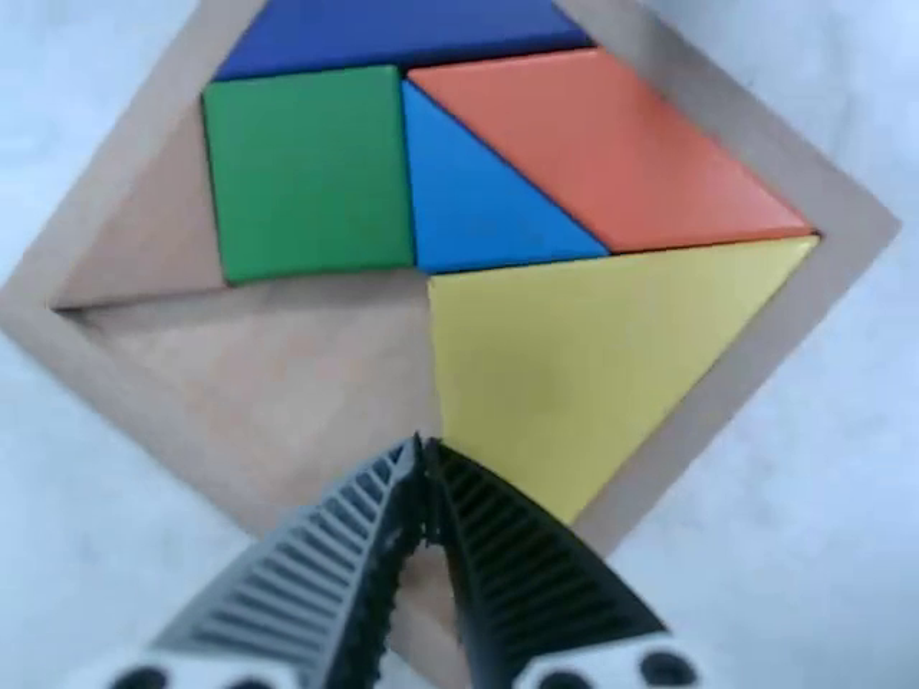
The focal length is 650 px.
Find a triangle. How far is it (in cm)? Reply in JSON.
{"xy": [483, 216], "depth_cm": 11.3}
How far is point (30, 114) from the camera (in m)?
0.128
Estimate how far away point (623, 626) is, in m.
0.083
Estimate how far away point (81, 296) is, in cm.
12.4
